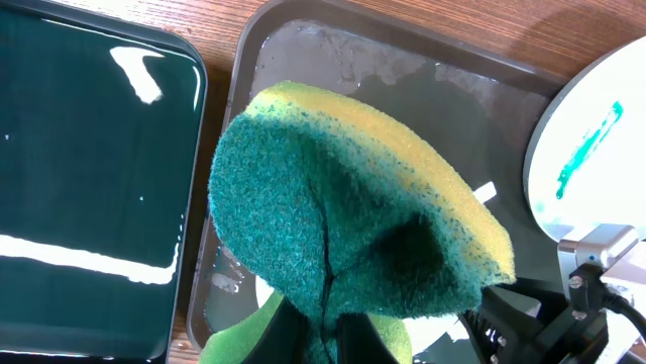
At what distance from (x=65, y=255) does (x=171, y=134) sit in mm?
124

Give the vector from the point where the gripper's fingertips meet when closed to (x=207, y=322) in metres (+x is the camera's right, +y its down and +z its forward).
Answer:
(-0.098, 0.085, 0.183)

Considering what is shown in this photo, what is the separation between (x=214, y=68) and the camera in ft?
0.74

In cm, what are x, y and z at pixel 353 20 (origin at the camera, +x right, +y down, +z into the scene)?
(2.1, -11.1, 22.5)

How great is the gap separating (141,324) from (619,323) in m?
0.24

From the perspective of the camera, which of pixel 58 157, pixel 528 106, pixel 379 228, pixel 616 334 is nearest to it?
pixel 379 228

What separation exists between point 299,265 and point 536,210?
0.918ft

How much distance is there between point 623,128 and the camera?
269 mm

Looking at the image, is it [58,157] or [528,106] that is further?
[528,106]

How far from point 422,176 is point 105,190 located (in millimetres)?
245

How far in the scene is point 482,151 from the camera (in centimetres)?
27.2

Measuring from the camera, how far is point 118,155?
231 mm

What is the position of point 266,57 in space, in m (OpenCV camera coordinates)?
(-0.039, -0.087, 0.228)

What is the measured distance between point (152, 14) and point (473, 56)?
22.6 centimetres

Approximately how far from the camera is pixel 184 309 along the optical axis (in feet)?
0.89

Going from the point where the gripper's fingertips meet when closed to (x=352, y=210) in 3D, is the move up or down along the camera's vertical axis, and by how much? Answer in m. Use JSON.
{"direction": "up", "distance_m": 0.028}

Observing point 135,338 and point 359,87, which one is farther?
point 359,87

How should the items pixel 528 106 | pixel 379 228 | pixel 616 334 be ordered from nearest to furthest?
pixel 379 228 → pixel 616 334 → pixel 528 106

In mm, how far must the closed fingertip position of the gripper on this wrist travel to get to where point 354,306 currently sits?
23

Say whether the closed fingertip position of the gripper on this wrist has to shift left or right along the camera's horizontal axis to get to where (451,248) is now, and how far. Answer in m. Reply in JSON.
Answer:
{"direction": "right", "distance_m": 0.027}

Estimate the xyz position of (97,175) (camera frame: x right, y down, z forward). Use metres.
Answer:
(-0.162, -0.005, 0.233)

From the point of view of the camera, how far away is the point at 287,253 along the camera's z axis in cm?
7.6

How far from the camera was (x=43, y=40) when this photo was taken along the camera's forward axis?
0.21 metres

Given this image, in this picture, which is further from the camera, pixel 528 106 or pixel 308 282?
pixel 528 106

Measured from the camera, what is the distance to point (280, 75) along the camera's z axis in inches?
9.15

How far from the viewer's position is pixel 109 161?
0.23m

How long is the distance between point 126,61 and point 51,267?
166mm
